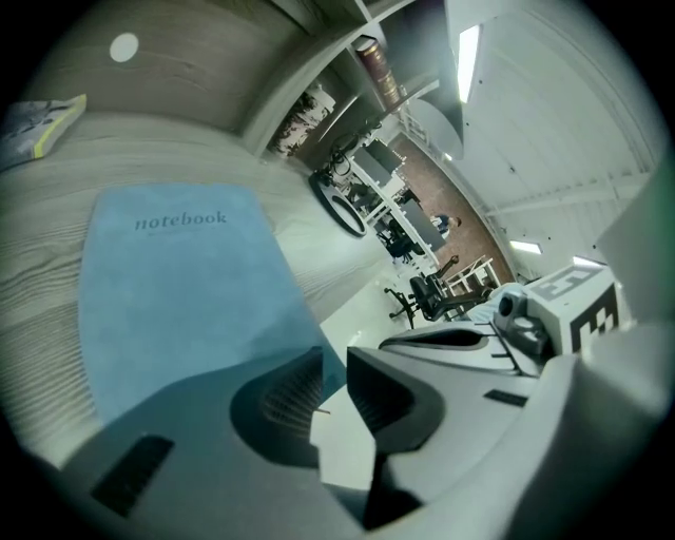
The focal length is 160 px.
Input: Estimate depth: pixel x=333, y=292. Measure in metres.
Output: It's about 0.194 m away.
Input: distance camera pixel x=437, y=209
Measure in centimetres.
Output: 386.0 cm, roughly.
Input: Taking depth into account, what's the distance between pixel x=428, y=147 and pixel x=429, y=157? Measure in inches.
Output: It comes to 13.4 in.
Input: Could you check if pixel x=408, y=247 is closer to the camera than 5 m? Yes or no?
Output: yes
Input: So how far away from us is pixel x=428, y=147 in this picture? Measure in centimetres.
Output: 351.6 cm.
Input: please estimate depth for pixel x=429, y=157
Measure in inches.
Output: About 141.3 in from the camera.
